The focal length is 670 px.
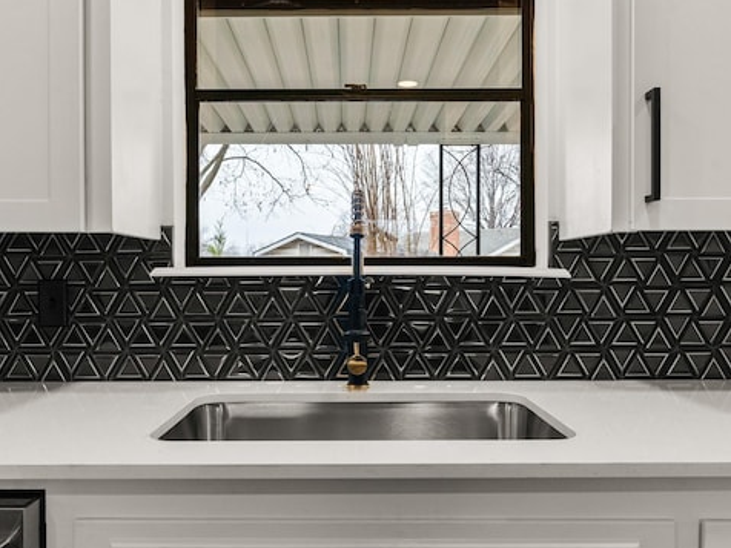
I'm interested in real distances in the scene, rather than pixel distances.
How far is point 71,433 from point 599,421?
905 millimetres

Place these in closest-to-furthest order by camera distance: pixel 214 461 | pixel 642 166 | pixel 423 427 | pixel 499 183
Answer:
1. pixel 214 461
2. pixel 642 166
3. pixel 423 427
4. pixel 499 183

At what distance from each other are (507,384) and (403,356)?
254 mm

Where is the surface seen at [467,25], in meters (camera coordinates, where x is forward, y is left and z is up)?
(1.74, -0.26, 0.64)

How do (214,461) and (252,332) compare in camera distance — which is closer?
(214,461)

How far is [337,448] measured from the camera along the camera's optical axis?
1000 mm

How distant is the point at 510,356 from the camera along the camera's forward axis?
1.61 m

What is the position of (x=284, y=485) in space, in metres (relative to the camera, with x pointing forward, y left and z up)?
(0.95, 0.12, -0.30)

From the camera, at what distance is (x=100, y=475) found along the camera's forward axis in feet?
3.04

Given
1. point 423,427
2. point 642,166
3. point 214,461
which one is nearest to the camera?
point 214,461

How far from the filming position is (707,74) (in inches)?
48.0

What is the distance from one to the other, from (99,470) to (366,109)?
44.5 inches

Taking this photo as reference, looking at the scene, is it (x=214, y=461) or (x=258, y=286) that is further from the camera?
(x=258, y=286)

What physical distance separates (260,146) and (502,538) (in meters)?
1.15

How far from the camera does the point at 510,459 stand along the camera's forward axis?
37.3 inches

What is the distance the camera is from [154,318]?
1.59 meters

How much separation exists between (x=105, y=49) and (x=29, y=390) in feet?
2.50

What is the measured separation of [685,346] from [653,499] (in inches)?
29.5

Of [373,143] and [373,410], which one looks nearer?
[373,410]

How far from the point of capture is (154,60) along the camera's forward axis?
154cm

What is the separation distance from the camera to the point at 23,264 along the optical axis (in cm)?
158

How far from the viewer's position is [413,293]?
63.6 inches

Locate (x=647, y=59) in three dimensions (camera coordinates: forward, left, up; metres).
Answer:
(1.22, -0.51, 0.39)
